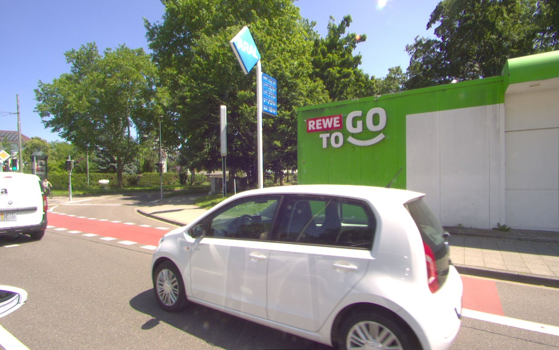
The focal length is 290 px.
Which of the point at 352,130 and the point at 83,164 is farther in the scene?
the point at 83,164

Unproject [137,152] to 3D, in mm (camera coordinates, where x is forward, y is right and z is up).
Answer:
(40192, -19923, 3066)

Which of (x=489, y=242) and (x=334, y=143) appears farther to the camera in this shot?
(x=334, y=143)

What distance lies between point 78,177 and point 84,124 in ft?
71.3

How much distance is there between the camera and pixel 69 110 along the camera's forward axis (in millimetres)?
37056

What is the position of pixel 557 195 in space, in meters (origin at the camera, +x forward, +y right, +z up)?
(6.77, 6.61, -0.47)

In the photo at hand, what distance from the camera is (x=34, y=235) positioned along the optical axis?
25.8ft

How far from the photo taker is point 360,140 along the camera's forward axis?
9.01 m

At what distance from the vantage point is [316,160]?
9902 mm

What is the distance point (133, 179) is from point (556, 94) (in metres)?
62.4

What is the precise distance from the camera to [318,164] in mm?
9855

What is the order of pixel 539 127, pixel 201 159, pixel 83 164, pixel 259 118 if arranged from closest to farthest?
1. pixel 539 127
2. pixel 259 118
3. pixel 201 159
4. pixel 83 164

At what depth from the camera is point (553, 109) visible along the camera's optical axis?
6.79 m

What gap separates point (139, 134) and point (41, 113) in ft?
54.3

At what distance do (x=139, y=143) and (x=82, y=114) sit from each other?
884cm

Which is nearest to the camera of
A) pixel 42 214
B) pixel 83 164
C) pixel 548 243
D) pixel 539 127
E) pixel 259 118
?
pixel 548 243

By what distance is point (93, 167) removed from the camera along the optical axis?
53102 millimetres

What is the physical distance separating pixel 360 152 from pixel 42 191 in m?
9.04

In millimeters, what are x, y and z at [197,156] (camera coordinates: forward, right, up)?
(22598, -6446, 1398)

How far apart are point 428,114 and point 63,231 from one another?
11405mm

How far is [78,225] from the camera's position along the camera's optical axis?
10.1m

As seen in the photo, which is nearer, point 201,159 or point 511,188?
point 511,188

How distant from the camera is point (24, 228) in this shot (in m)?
7.05
